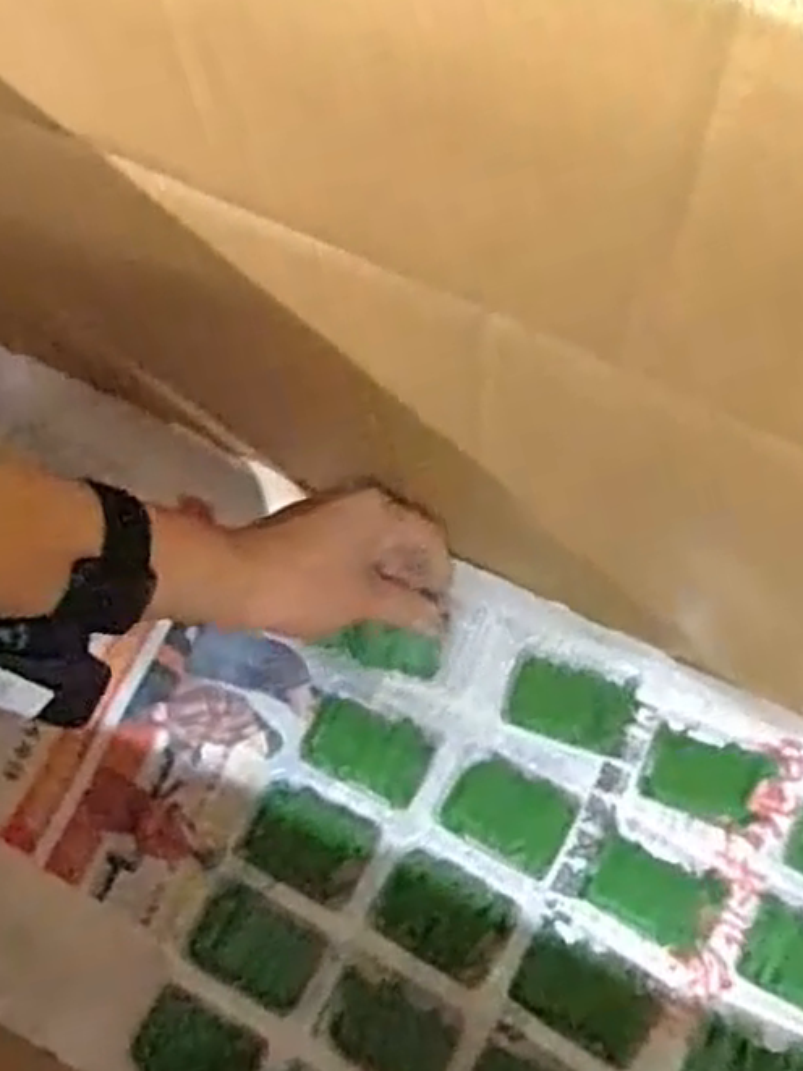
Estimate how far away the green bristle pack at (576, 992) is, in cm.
55.9
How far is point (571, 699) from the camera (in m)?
0.608
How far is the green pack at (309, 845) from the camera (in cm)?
59.8
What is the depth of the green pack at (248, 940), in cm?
58.6
